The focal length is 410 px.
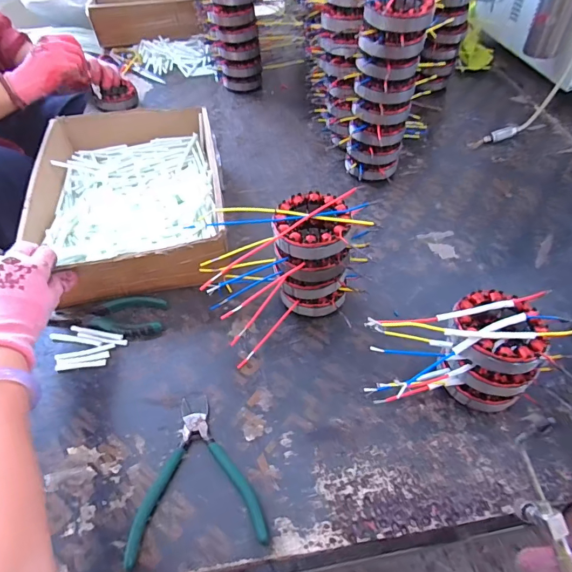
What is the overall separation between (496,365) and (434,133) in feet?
1.852

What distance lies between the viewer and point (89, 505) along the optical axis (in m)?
0.387

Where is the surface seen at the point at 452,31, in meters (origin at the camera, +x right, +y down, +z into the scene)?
(0.324, -0.495, 0.784)

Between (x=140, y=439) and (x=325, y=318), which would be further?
(x=325, y=318)

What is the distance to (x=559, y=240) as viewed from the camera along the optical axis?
1.959 feet

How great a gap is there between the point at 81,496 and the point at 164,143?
1.764 feet

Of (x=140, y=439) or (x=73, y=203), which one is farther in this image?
(x=73, y=203)

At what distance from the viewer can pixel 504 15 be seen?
88.6 cm

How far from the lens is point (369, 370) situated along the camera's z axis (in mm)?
470

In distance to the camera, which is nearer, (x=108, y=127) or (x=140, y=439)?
(x=140, y=439)

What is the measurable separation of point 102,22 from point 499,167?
95.0cm

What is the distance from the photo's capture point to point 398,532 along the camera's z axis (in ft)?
1.222

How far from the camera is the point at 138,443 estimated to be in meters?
0.423

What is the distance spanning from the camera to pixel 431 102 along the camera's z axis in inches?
33.65

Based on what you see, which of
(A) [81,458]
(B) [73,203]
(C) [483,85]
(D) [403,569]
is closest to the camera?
(A) [81,458]

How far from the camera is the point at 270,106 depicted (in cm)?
86.3

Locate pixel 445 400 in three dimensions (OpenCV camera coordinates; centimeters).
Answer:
(17.5, 12.5, 44.8)

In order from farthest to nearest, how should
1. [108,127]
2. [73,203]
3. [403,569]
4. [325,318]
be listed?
[403,569] → [108,127] → [73,203] → [325,318]

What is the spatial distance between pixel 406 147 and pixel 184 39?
0.673 m

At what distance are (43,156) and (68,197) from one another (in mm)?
63

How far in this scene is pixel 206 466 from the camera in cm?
40.8

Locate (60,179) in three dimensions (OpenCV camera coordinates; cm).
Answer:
(-33.6, -15.8, 60.8)

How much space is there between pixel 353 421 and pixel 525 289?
0.300m
